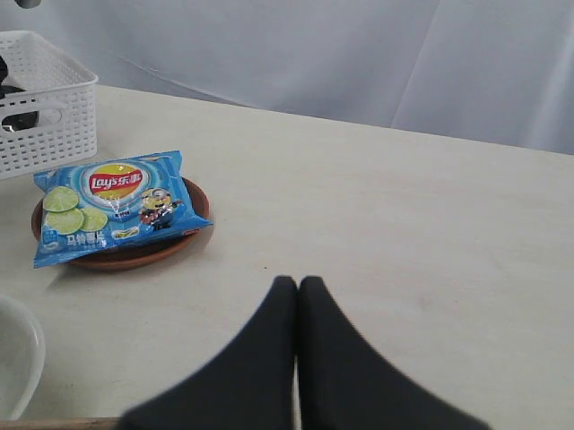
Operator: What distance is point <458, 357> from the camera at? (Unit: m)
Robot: Around 0.338 meters
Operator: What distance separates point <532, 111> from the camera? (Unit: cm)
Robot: Around 78.3 centimeters
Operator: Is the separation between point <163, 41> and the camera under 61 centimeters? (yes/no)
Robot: No
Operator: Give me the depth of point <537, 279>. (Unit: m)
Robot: Around 0.425 meters
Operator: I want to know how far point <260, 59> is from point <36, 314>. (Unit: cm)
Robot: Around 69.9 centimeters
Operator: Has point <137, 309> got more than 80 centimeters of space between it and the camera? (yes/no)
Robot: No
